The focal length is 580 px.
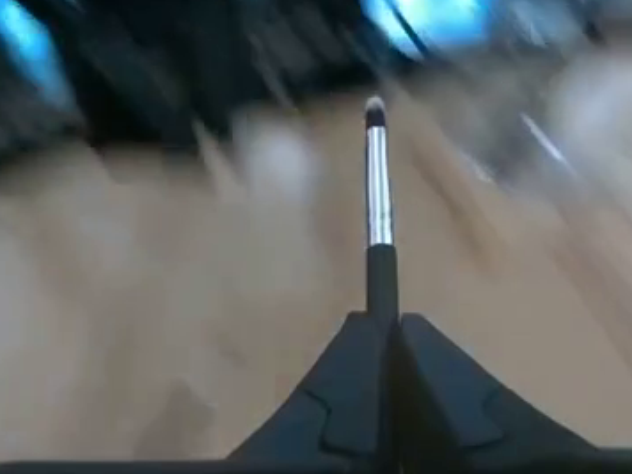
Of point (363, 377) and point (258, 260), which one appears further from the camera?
point (258, 260)

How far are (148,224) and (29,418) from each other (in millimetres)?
161

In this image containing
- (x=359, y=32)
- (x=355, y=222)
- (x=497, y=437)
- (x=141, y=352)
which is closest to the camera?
(x=497, y=437)

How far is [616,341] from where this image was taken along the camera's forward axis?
241 mm

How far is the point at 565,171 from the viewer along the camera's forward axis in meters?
0.361

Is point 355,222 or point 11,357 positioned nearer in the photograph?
point 11,357

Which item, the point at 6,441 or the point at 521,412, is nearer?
the point at 521,412

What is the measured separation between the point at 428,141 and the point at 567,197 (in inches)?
4.83

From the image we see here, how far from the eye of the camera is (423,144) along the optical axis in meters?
0.425

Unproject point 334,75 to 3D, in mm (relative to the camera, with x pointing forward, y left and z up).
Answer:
(580, -19, 162)

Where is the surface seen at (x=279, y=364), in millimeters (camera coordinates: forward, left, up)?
(264, 17, -58)

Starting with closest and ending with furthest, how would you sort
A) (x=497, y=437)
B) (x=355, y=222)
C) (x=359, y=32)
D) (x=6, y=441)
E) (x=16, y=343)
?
(x=497, y=437), (x=6, y=441), (x=16, y=343), (x=355, y=222), (x=359, y=32)

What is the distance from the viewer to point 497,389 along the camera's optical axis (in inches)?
2.97

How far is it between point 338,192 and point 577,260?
159mm

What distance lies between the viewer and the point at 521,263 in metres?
0.294

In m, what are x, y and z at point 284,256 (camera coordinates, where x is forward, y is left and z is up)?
(0.336, 0.018, -0.011)

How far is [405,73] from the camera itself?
55.9cm

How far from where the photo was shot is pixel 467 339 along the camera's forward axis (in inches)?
10.11

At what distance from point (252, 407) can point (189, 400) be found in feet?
0.100

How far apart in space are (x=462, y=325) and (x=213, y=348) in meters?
0.119

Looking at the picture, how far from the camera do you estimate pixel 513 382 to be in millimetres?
233

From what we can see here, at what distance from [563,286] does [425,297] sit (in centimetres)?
6.6

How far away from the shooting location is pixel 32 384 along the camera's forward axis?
280 mm
